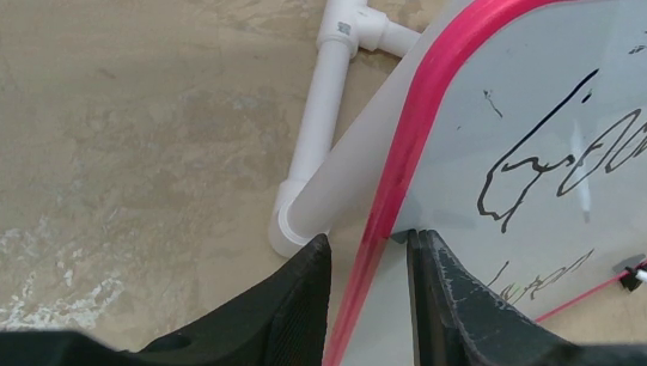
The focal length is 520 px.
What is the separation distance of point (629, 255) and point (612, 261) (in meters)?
0.025

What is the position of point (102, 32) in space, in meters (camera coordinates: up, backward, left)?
(0.107, -0.388, 0.155)

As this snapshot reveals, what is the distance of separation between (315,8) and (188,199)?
199mm

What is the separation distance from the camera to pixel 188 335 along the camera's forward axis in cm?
8.1

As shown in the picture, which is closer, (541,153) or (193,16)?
(541,153)

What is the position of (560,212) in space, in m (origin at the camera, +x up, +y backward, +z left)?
(-0.012, -0.193, -0.094)

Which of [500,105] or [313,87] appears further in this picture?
[313,87]

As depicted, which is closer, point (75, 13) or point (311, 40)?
point (75, 13)

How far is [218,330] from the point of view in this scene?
8.2cm

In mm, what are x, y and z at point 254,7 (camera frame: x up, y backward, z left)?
(144, -429, 56)

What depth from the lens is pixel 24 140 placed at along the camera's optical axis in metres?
0.348

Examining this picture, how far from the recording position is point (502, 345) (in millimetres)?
71

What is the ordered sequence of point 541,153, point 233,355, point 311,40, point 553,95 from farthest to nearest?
point 311,40 > point 541,153 > point 553,95 > point 233,355

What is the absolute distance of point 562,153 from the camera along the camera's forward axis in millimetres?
151

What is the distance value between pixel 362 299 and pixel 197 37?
0.299 meters

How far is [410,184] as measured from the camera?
126 mm

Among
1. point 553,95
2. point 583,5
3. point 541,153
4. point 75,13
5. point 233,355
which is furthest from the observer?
point 75,13

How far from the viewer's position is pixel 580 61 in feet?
0.373

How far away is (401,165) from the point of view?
118 mm

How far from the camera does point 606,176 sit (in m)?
0.185

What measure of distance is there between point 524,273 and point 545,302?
105 mm

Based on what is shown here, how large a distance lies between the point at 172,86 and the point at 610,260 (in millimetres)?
327
